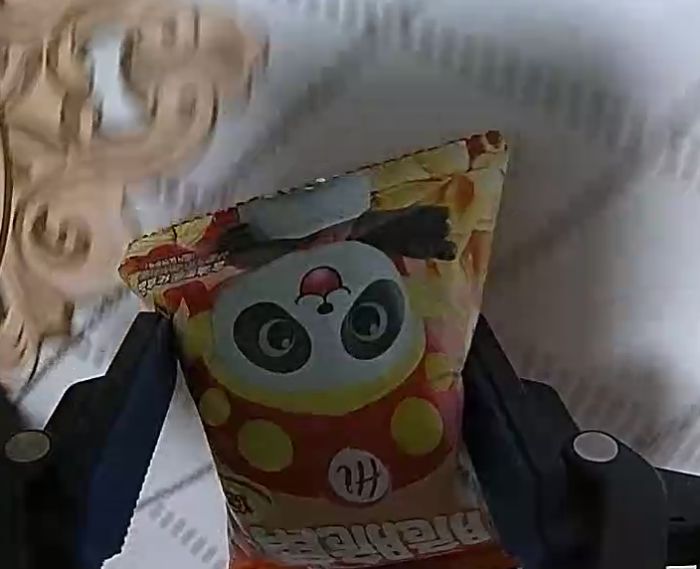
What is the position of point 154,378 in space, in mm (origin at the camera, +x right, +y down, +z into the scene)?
(-33, 17, 102)

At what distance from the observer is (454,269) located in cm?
9.8

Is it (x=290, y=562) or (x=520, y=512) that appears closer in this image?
(x=520, y=512)

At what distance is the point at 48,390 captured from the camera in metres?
0.17

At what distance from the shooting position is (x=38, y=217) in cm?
14.9

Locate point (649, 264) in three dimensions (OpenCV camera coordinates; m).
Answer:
(0.058, -0.002, 0.111)

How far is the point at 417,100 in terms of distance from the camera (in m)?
0.12

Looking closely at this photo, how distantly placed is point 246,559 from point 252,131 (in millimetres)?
91

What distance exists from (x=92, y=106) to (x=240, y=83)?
40 mm

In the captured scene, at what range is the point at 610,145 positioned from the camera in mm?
107

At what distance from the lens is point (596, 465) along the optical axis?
7.6 centimetres

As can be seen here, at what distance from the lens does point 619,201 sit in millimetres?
109

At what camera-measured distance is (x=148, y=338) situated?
0.340 ft

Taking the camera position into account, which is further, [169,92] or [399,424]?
[169,92]

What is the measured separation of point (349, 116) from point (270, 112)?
0.056 feet

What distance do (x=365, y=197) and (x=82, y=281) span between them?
0.09 metres

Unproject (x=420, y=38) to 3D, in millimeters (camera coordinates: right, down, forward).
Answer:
(14, -46, 110)

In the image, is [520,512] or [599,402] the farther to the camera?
[599,402]

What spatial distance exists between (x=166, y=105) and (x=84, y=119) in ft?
0.08

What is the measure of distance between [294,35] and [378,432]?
7.8 centimetres

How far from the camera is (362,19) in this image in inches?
4.41
